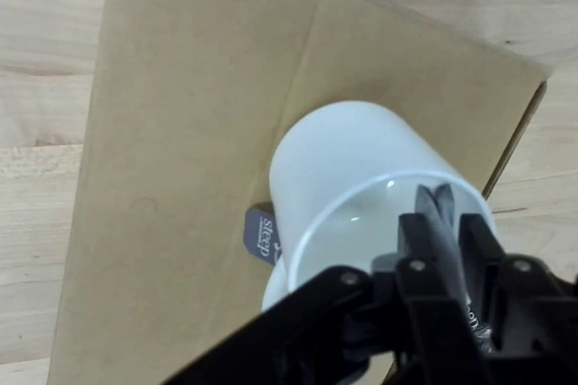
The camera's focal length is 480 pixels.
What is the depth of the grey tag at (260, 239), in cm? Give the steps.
True size ≈ 3.1 cm
Endpoints: (254, 205), (265, 262)
Size in the image = √((265 − 254)² + (262 − 205)²) = 58 px
Distance = focal length × true size ÷ size in the image = 480 × 3.1 ÷ 58 = 25.7 cm
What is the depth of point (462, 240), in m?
0.164
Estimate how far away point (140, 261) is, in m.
0.247
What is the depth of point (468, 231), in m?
0.160
